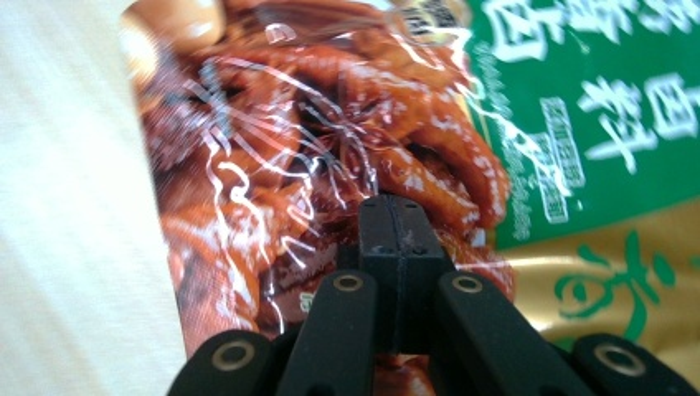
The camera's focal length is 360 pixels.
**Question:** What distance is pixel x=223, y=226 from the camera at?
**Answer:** approximately 9.1 cm

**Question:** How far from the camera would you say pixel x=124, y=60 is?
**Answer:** approximately 11.9 cm

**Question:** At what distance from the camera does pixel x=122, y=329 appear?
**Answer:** approximately 10.2 cm

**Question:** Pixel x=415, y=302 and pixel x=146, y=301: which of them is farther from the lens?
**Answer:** pixel x=146, y=301

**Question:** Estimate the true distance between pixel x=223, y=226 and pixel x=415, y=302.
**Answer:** approximately 5.0 cm

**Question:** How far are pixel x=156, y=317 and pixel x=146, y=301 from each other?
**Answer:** approximately 0.6 cm

